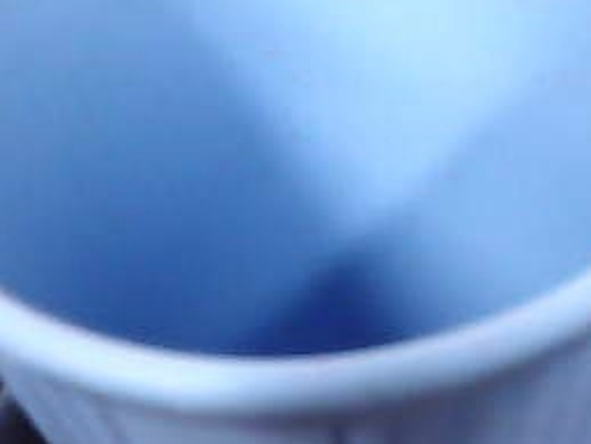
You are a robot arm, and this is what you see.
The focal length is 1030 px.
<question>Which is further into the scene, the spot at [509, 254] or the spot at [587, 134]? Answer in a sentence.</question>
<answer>Seen from the camera, of the spot at [509, 254] and the spot at [587, 134] the further one is the spot at [509, 254].</answer>
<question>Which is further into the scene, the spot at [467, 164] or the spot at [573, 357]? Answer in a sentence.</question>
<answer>Seen from the camera, of the spot at [467, 164] and the spot at [573, 357] the further one is the spot at [467, 164].</answer>
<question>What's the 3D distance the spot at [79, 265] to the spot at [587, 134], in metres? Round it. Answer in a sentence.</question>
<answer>The segment joining the spot at [79, 265] and the spot at [587, 134] has a length of 0.06 m.</answer>
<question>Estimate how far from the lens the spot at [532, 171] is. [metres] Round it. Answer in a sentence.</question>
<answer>In camera coordinates, the spot at [532, 171] has a depth of 0.13 m.</answer>
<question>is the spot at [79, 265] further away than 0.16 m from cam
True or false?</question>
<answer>False</answer>
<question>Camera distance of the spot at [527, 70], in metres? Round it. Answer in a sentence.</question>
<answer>The distance from the camera to the spot at [527, 70] is 0.12 m.</answer>
